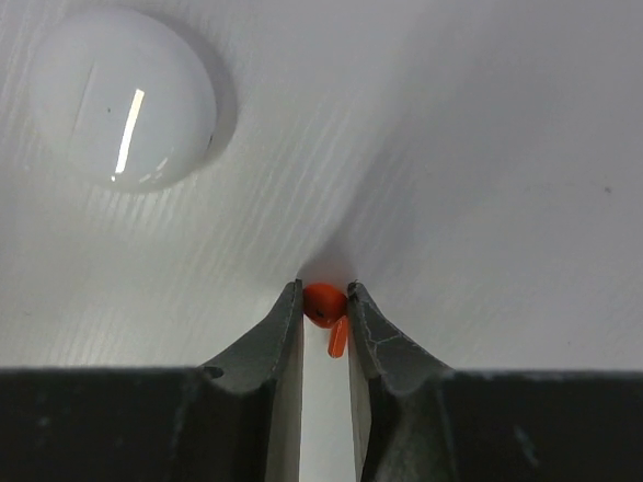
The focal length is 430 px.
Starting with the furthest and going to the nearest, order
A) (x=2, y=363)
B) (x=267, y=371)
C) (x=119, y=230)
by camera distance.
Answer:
(x=2, y=363) → (x=119, y=230) → (x=267, y=371)

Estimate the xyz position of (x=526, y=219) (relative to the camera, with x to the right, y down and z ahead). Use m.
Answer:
(0.070, -0.007, 0.143)

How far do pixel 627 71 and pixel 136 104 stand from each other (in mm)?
142

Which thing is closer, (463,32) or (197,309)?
(463,32)

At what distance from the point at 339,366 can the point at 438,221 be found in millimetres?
68

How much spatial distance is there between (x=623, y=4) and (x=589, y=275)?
0.285ft

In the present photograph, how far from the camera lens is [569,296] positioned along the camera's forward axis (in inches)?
6.07

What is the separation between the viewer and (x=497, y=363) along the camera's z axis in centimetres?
16.5

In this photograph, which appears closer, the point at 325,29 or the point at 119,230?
the point at 325,29

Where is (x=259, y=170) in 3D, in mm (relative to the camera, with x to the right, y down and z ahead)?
(-20, -23, 138)

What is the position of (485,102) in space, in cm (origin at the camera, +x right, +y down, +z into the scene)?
(5.1, -4.3, 13.0)

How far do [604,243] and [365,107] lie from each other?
9.7cm

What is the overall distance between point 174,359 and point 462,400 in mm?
153

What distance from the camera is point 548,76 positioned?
127mm

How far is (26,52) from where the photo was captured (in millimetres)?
126

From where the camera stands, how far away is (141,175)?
0.398 feet

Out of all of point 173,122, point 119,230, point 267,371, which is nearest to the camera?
point 267,371

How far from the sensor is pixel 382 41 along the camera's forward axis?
0.124 metres

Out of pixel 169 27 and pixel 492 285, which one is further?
pixel 492 285

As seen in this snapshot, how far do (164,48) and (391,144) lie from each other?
70 mm

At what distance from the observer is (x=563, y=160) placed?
13.6cm

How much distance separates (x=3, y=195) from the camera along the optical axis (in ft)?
0.465

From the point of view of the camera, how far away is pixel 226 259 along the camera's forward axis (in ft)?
0.491
